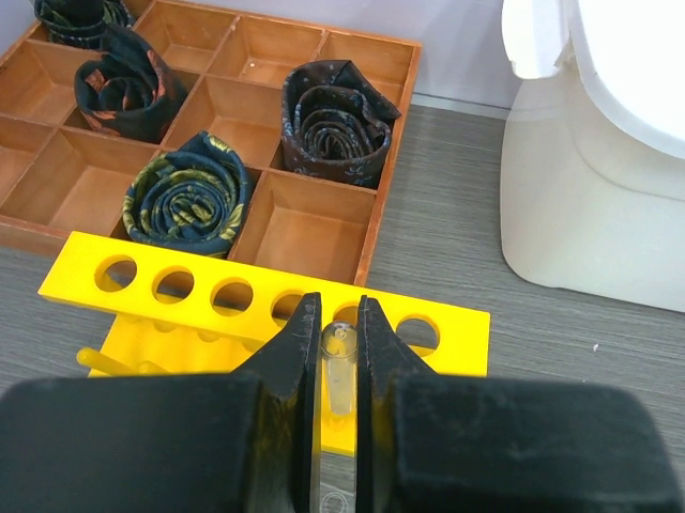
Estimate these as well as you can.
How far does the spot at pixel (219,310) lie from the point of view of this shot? 0.211 meters.
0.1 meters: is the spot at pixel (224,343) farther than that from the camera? Yes.
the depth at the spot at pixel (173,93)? 0.316 meters.
